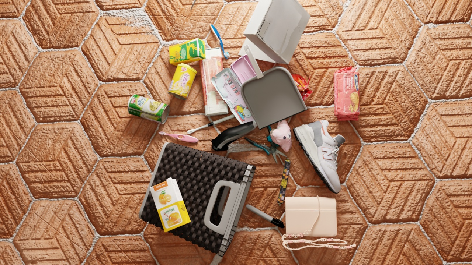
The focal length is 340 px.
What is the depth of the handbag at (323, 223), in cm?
98.1
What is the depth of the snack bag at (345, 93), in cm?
107.1
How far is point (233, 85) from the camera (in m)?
1.07
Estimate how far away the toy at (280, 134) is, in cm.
107.3
